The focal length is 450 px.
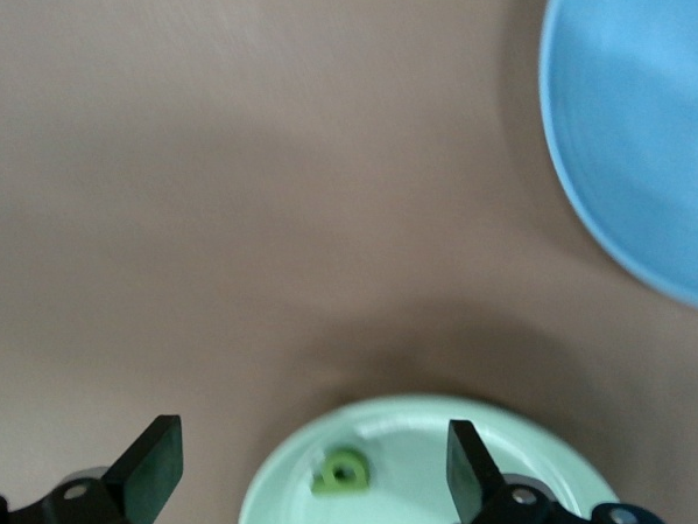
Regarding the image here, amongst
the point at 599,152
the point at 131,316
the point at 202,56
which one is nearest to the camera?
the point at 599,152

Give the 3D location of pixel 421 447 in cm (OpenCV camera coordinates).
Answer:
(3.7, 9.5, 23.0)

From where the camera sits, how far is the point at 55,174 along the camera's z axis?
9.22 inches

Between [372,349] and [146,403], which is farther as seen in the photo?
[146,403]

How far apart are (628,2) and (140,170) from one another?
0.228 m

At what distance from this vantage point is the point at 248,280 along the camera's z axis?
0.760 ft

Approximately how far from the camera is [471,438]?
0.134 m

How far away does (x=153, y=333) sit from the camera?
9.66 inches

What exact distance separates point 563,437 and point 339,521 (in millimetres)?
128

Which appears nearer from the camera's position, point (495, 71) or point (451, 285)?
point (495, 71)

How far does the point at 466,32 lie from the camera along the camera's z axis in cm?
19.5

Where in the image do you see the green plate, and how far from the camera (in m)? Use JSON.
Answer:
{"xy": [434, 453], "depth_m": 0.230}

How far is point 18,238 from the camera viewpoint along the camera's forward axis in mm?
245

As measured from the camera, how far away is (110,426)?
0.262 metres

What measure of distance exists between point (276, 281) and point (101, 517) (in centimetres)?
14.5

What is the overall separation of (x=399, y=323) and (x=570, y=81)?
129 millimetres

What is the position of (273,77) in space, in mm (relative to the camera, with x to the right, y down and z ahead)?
(-35, -85, 210)

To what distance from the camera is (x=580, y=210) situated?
184 mm
